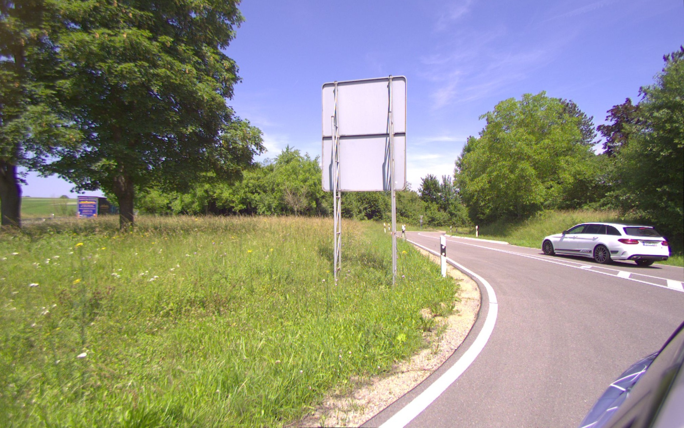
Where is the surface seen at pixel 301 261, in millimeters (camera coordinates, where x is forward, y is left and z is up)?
(8239, 844, -1146)

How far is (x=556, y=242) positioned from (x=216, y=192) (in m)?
37.5

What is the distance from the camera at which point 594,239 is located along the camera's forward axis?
12915 millimetres

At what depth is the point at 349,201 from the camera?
52.4 metres

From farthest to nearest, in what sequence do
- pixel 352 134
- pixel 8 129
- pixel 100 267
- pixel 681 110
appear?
1. pixel 681 110
2. pixel 8 129
3. pixel 352 134
4. pixel 100 267

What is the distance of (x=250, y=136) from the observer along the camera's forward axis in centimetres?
1473

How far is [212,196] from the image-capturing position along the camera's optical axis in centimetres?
4906

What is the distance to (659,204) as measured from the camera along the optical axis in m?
17.7

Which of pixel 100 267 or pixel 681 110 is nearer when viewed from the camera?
pixel 100 267

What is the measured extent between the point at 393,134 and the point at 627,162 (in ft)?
55.3

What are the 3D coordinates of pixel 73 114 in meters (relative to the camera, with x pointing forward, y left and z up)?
(10.86, 8.10, 2.82)

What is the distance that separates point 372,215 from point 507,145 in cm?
3308

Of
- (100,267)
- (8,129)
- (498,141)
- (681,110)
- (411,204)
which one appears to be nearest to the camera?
(100,267)

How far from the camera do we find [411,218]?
7177cm

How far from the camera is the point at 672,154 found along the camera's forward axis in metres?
16.4

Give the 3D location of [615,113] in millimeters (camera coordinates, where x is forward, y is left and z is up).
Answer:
(42617, -33469, 11136)

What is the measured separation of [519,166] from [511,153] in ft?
18.3

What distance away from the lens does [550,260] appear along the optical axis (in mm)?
12394

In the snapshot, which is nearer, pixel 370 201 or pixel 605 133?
pixel 605 133

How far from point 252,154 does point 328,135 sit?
8.69m

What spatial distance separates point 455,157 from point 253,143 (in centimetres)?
4105

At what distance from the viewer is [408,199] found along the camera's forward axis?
76806 millimetres

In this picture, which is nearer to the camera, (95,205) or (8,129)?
(8,129)
